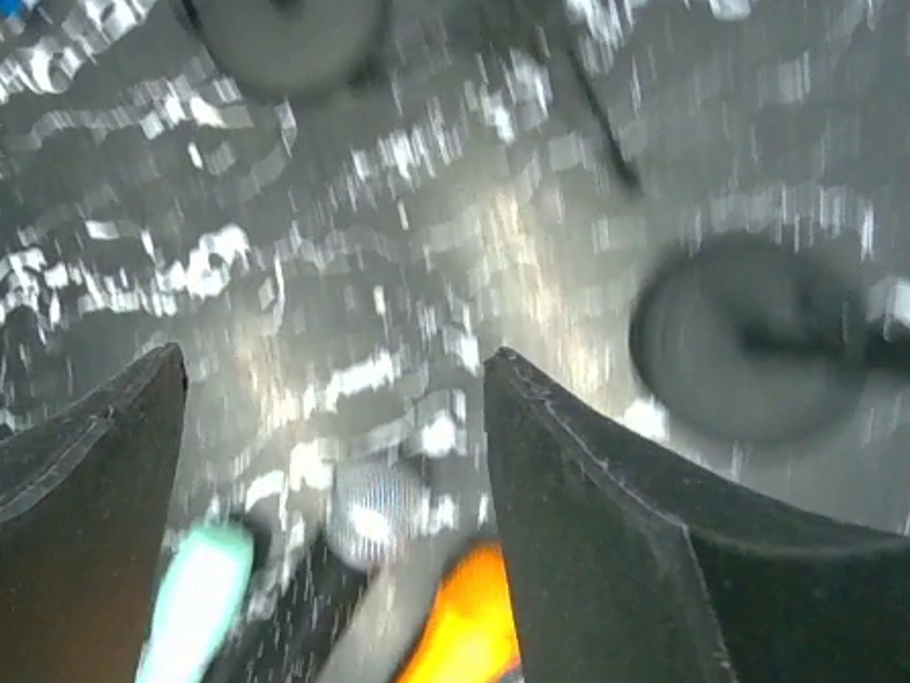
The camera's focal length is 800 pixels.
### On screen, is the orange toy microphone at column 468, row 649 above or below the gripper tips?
below

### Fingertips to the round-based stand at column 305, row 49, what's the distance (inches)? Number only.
12.8

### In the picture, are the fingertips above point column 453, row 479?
yes

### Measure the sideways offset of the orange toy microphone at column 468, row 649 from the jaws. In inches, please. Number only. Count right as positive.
2.5

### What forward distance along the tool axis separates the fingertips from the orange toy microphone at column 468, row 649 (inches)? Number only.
1.0

